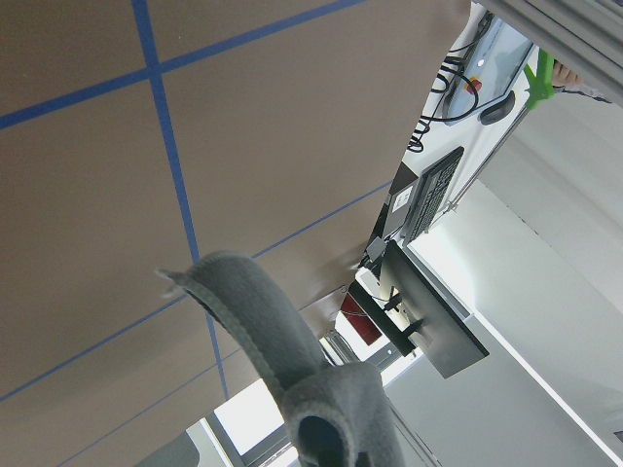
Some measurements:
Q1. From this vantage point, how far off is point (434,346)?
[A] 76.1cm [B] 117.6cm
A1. B

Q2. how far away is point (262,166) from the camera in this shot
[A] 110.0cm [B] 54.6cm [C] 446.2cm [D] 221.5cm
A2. B

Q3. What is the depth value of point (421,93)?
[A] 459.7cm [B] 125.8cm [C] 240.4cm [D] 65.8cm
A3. D

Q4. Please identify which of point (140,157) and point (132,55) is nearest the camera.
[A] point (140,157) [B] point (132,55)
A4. B

